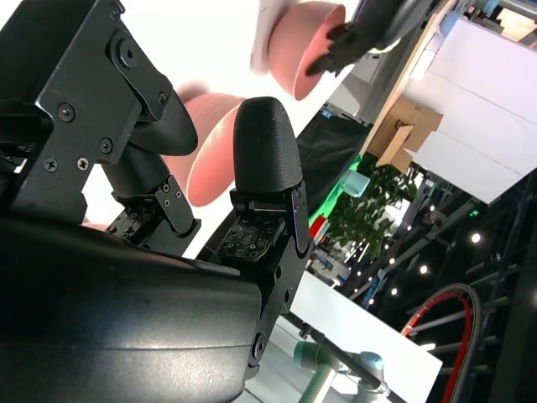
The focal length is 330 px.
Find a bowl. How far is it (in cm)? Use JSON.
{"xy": [204, 174], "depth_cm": 37.9}
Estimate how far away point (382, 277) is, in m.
5.540
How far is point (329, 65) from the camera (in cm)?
37.5
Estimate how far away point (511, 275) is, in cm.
402.2
